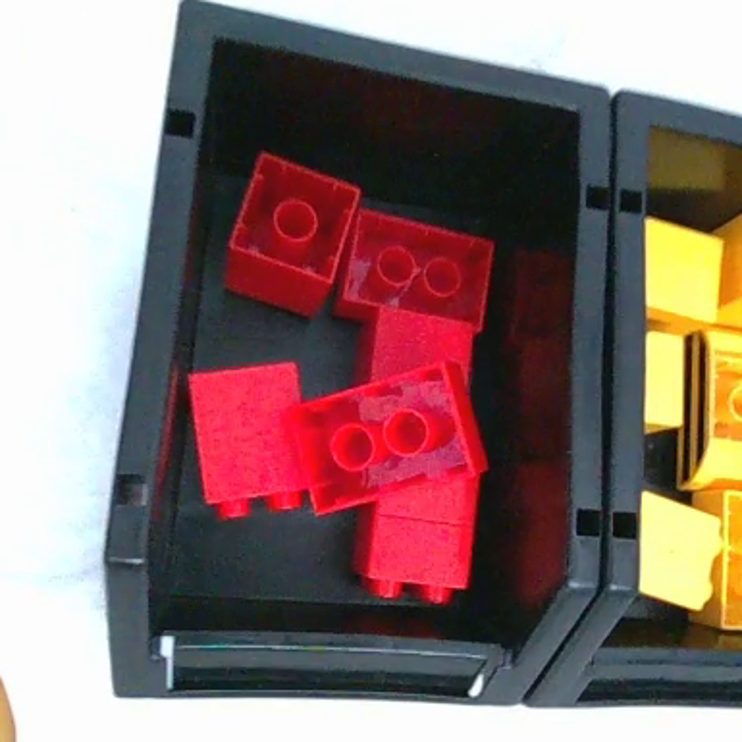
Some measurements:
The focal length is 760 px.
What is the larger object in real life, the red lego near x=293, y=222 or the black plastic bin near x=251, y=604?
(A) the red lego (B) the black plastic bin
(B)
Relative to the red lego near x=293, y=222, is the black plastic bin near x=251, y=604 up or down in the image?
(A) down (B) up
(A)
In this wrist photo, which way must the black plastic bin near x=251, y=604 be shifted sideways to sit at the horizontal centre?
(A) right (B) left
(A)
